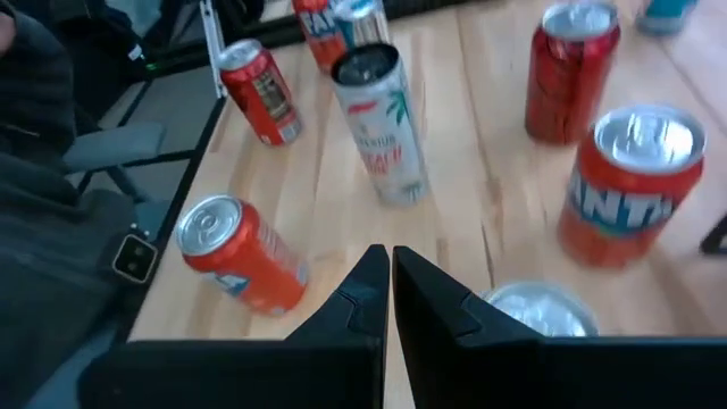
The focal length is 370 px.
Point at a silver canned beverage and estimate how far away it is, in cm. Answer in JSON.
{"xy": [367, 73], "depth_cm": 27.5}
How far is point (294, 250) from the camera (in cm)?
38.9
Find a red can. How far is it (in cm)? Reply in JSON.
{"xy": [576, 35], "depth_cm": 28.3}
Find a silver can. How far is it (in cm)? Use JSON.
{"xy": [534, 301], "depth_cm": 17.8}
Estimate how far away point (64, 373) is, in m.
0.410
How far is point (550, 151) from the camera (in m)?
0.372
